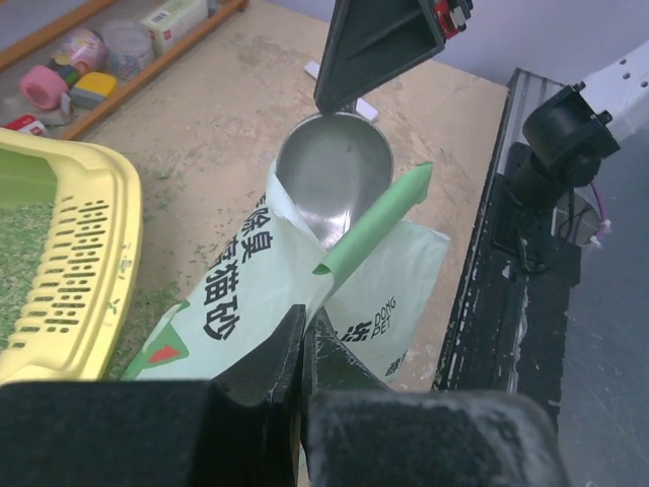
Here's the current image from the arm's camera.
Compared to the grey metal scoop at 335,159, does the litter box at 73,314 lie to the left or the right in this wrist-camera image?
left
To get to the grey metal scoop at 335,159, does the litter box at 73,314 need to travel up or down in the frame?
up
